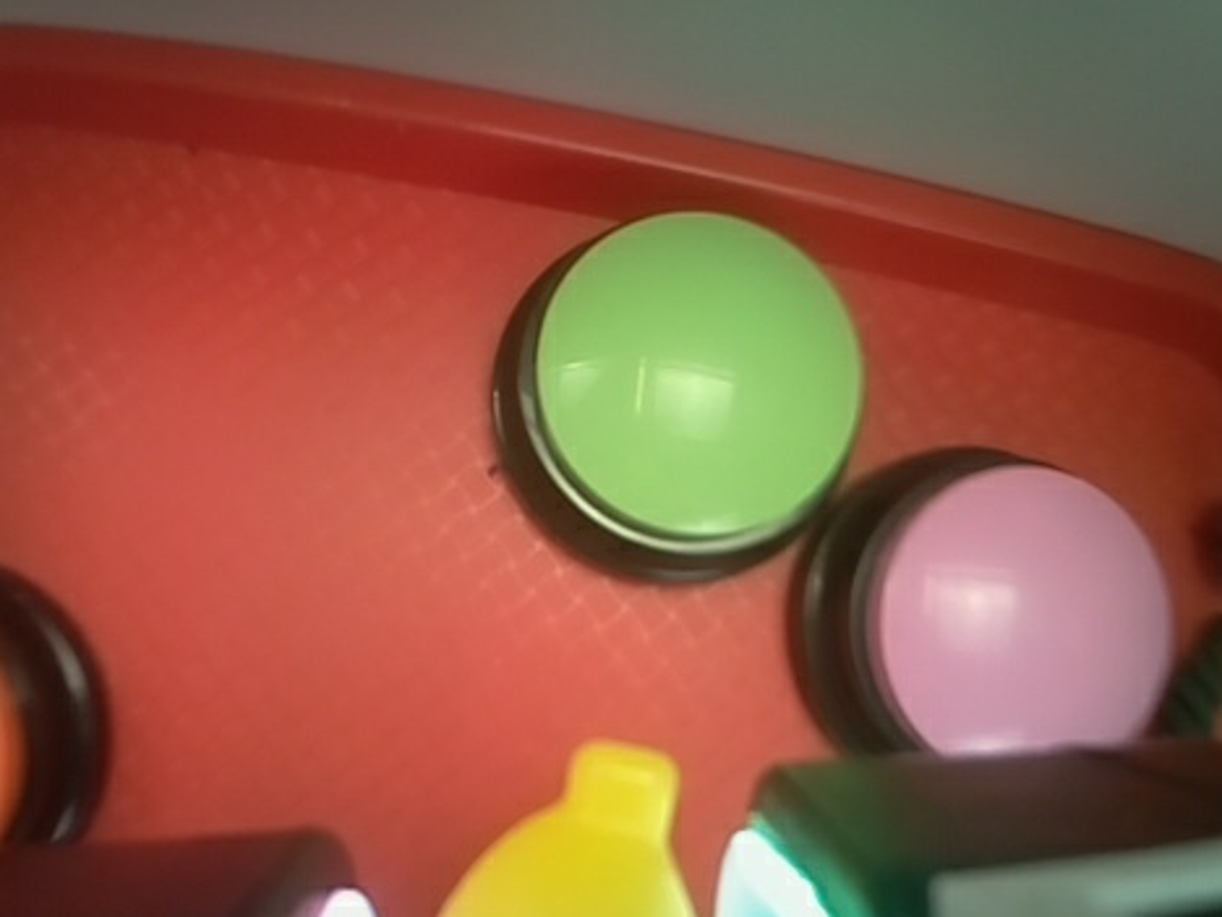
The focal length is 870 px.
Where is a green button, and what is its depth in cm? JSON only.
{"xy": [698, 374], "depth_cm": 17.7}
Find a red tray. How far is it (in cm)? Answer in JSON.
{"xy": [137, 317], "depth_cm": 20.3}
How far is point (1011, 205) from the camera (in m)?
0.21
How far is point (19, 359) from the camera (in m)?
0.20
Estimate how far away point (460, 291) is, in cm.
20.9
